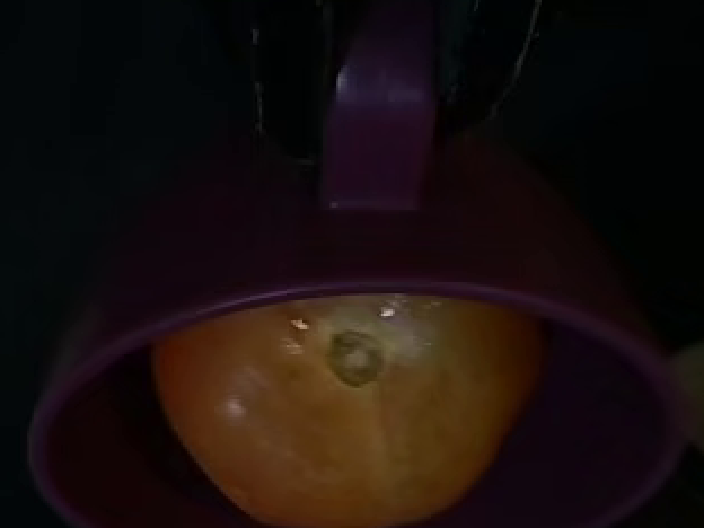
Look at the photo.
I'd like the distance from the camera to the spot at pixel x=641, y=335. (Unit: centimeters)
11.4

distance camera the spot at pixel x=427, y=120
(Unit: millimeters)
83

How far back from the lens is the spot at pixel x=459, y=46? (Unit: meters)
0.073

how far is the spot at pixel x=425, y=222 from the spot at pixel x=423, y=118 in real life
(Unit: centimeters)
1.5

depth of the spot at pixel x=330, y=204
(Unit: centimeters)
9.4

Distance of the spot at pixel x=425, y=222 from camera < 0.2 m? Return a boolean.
True

